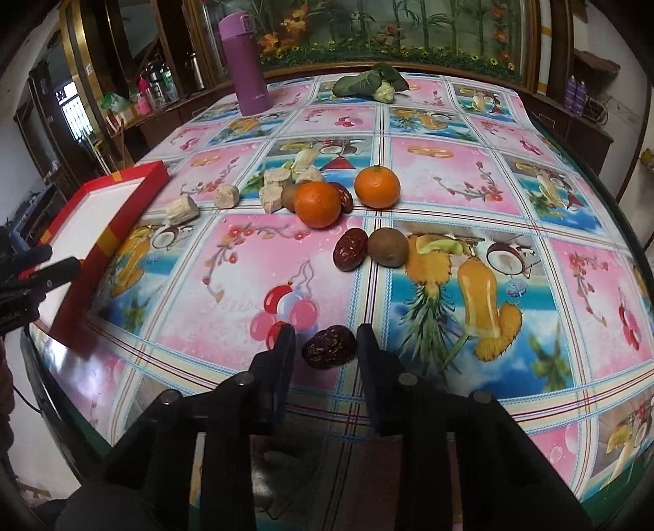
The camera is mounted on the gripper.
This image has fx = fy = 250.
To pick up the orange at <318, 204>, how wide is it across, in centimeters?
About 3.3 centimeters across.

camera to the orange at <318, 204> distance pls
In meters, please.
Close to 0.164 meters.

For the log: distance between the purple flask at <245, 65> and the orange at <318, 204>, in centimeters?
Roughly 39.5 centimeters in a straight line.

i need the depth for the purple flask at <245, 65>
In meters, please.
Somewhere near 0.331 meters.

